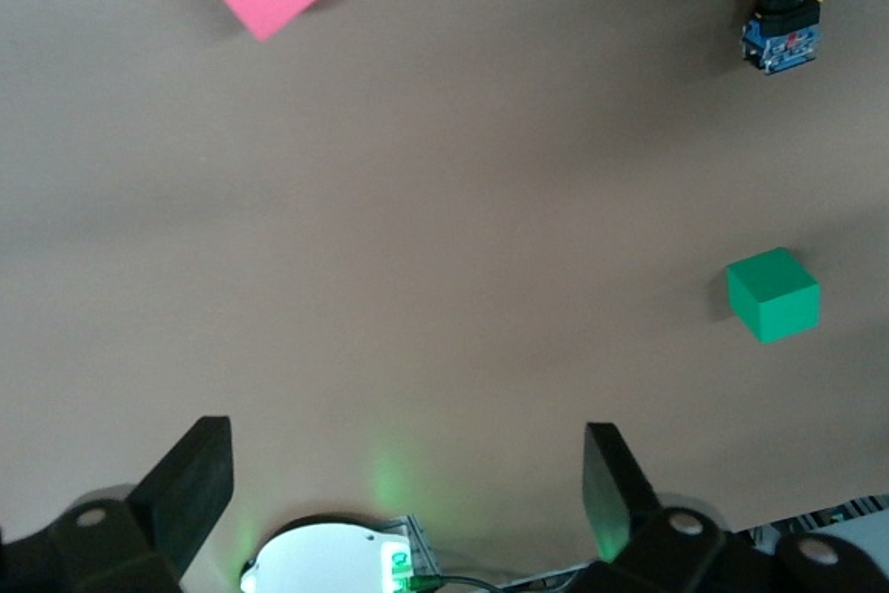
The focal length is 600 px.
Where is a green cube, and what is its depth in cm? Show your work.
Pixel: (772, 292)
Opposite edges: (733, 309), (815, 280)
Span in the image = sqrt((815 - 733)^2 + (309 - 280)^2) = 87 px
True span ≈ 6.7 cm
Depth = focal length * true span / span in the image = 600 * 6.7 / 87 = 46.2 cm
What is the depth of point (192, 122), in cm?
37.5
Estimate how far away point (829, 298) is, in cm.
54.6
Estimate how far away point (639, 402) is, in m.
0.587
